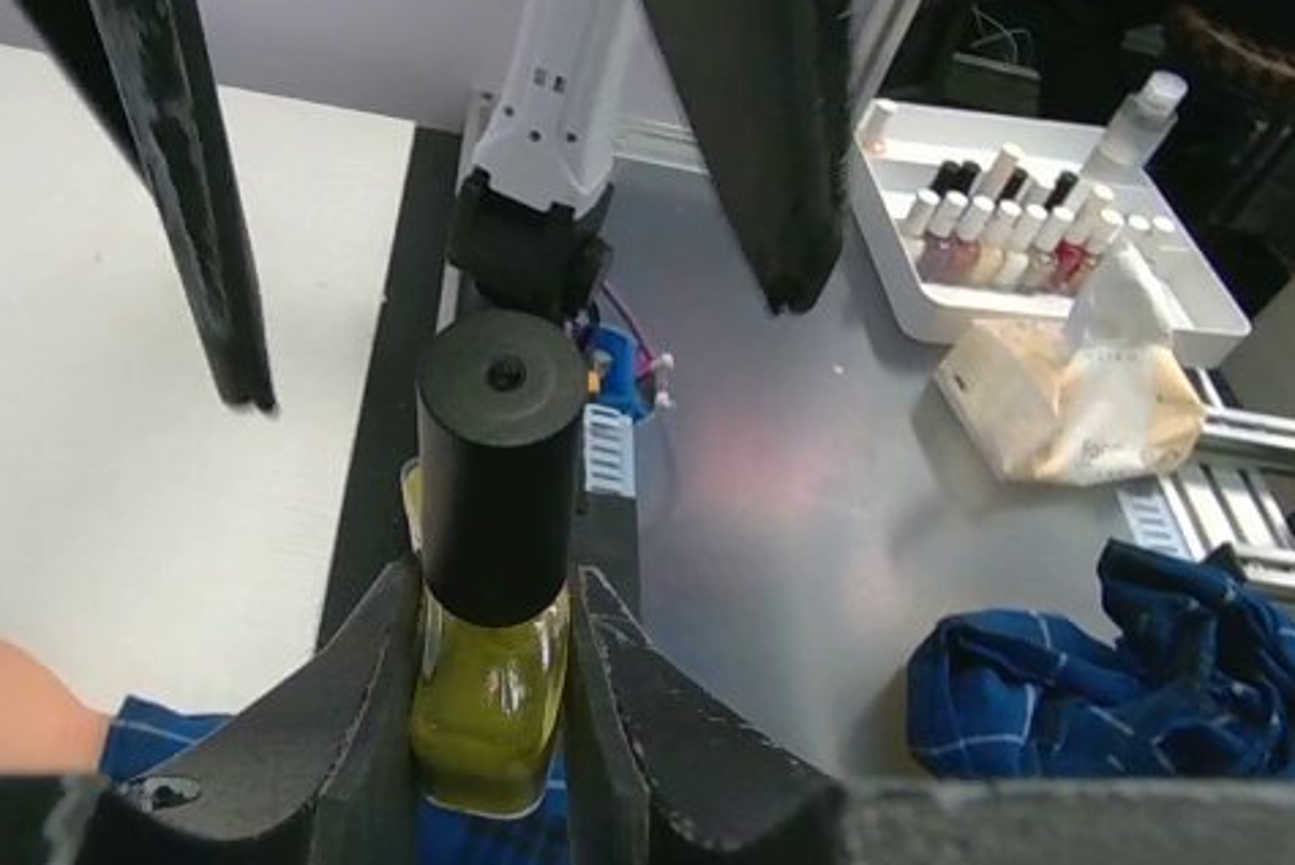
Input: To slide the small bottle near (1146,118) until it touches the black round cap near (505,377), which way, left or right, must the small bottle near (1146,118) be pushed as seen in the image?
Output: Left.
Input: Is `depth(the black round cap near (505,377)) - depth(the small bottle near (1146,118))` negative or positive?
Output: Negative.
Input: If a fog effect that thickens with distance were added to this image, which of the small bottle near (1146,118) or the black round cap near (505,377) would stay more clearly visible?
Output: The black round cap.
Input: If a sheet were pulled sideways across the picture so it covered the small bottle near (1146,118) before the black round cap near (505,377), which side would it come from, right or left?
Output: Right.
